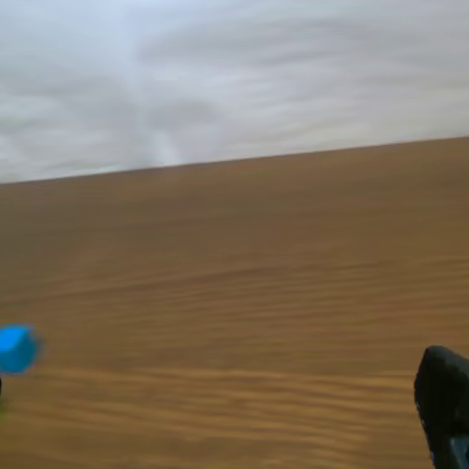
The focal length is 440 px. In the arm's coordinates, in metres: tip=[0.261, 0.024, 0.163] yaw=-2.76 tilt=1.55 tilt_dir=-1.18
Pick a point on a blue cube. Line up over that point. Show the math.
Blue cube: pixel (15, 349)
Where the gripper would land: below the image
Gap right in the image ≈ -0.186 m
Gap up in the image ≈ 0.183 m
Image right, in the arm's axes = (cos(yaw), sin(yaw)) = (cos(-2.76), sin(-2.76)) = (-0.928, -0.372)
Image up, in the arm's axes = (-sin(yaw), cos(yaw)) = (0.372, -0.928)
Move = gap right * image right + gap up * image up = -0.186 * (-0.928, -0.372) + 0.183 * (0.372, -0.928) = (0.241, -0.101) m
Target = tip + move = (0.261, 0.024) + (0.241, -0.101) = (0.502, -0.077) m
Length of the move = sqrt(0.241^2 + (-0.101)^2) = 0.261 m
Lined up already (within 0.02 m)? 0.261 >= 0.02, so no
